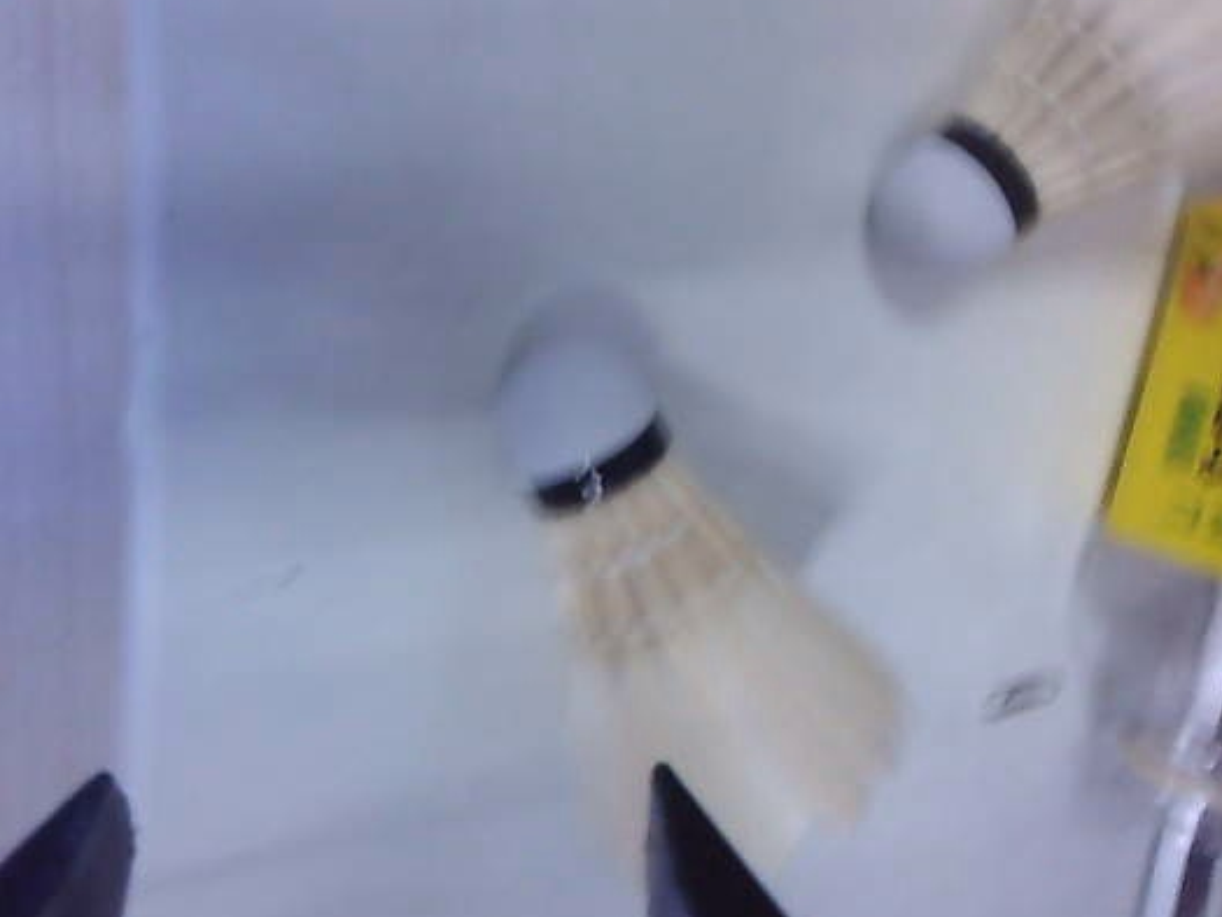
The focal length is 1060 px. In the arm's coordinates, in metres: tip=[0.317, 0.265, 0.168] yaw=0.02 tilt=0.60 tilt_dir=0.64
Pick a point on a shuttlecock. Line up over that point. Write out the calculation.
Shuttlecock: pixel (1101, 87)
Where the gripper would land: (183, 494)
Error right in the image ≈ 0.162 m
Error up in the image ≈ 0.067 m
Image right, in the arm's axes = (cos(yaw), sin(yaw)) = (cos(0.02), sin(0.02)) = (1.000, 0.020)
Image up, in the arm's axes = (-sin(yaw), cos(yaw)) = (-0.020, 1.000)
Move = error right * image right + error up * image up = 0.162 * (1.000, 0.020) + 0.067 * (-0.020, 1.000) = (0.161, 0.070) m
New position = tip + move = (0.317, 0.265) + (0.161, 0.070) = (0.478, 0.335) m
Length of the move = sqrt(0.161^2 + 0.070^2) = 0.176 m
Lined up already (within 0.02 m)? 0.176 >= 0.02, so no
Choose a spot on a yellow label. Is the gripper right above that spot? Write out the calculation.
Yellow label: pixel (1169, 491)
Where the gripper would land: (183, 494)
Error right in the image ≈ 0.222 m
Error up in the image ≈ -0.022 m
Image right, in the arm's axes = (cos(yaw), sin(yaw)) = (cos(0.02), sin(0.02)) = (1.000, 0.020)
Image up, in the arm's axes = (-sin(yaw), cos(yaw)) = (-0.020, 1.000)
Move = error right * image right + error up * image up = 0.222 * (1.000, 0.020) + (-0.022) * (-0.020, 1.000) = (0.222, -0.018) m
New position = tip + move = (0.317, 0.265) + (0.222, -0.018) = (0.539, 0.247) m
Length of the move = sqrt(0.222^2 + (-0.018)^2) = 0.223 m
Lined up (within 0.02 m)? 0.223 >= 0.02, so no
